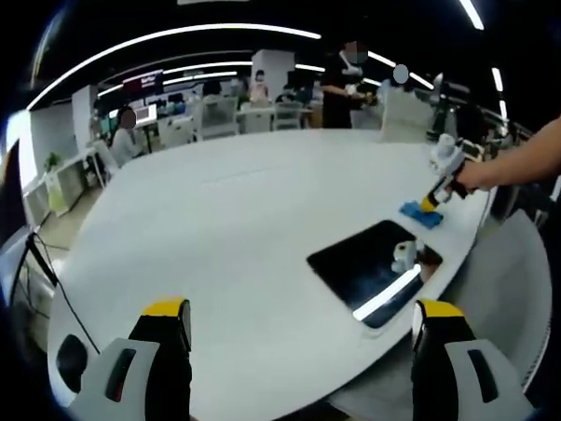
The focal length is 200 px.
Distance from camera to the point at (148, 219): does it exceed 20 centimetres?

yes

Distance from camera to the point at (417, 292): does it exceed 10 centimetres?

yes

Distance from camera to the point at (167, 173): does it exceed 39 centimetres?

yes

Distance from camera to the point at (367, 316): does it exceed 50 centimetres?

no

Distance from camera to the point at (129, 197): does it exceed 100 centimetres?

no

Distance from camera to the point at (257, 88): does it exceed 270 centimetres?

yes

